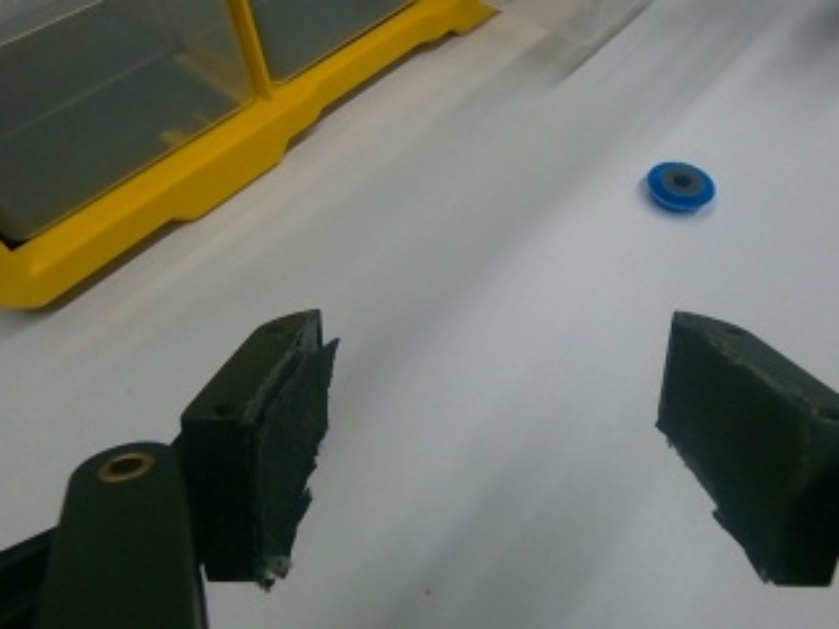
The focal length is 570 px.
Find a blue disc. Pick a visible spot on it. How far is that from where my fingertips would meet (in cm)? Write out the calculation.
Where the fingertips would meet: pixel (497, 347), depth ~ 11.2 cm
Blue disc: pixel (680, 184), depth ~ 25.4 cm
Forward = object depth - fingertip depth = 25.4 - 11.2 = 14.2 cm
Right of the fingertips ~ 9.6 cm
Down from the fingertips ~ -6.4 cm
Total distance = sqrt(forward**2 + right**2 + down**2) = sqrt(14.2**2 + 9.6**2 + (-6.4)**2) = 18.3 cm
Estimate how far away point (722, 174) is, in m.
0.262
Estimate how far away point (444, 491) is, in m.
0.181
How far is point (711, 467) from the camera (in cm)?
8.8
